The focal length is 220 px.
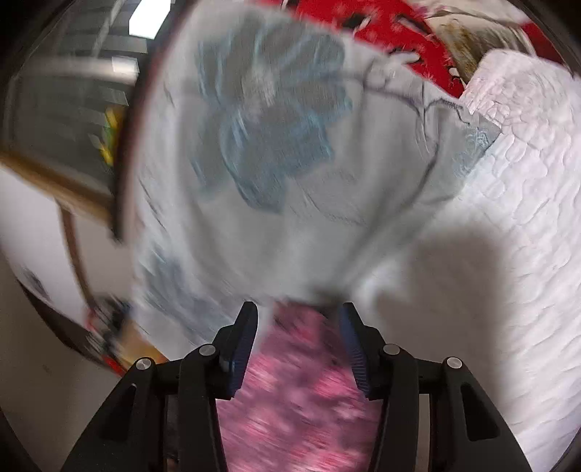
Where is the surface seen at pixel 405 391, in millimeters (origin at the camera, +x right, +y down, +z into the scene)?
(33, 43, 51)

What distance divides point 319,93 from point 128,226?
791 millimetres

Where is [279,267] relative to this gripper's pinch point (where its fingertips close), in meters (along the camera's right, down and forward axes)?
(-0.014, -0.021, 0.056)

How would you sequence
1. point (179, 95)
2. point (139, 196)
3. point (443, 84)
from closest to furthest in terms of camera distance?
point (443, 84), point (179, 95), point (139, 196)

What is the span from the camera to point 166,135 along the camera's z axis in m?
0.154

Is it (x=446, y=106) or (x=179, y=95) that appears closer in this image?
(x=446, y=106)

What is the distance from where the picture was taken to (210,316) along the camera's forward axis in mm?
248

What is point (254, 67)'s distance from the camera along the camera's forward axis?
11.5cm

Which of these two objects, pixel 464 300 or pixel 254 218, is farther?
pixel 254 218

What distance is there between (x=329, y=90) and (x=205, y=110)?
0.091 metres

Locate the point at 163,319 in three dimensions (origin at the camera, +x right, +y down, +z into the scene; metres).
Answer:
(-0.215, 0.115, 0.306)

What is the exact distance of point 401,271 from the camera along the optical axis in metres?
0.157

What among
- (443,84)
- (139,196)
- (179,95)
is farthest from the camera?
(139,196)

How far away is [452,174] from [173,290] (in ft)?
1.007

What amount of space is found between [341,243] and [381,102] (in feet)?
0.348

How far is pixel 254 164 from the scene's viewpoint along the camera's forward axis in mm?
145

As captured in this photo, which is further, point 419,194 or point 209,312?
point 209,312

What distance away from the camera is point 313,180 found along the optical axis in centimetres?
14.3

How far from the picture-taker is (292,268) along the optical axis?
0.183 metres

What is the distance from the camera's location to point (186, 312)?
0.861ft

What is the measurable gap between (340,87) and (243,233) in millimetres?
129

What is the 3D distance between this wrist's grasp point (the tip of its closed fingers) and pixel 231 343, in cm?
5.3

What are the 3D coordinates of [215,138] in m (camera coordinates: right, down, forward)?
(-0.058, -0.080, 0.142)

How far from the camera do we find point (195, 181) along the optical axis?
0.161 m

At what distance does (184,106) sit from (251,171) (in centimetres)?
8.5

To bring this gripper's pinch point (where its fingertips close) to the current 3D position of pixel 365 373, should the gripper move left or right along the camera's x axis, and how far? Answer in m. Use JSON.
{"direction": "right", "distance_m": 0.025}

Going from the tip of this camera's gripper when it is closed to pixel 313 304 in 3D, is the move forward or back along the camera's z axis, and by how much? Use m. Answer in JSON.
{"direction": "forward", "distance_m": 0.071}
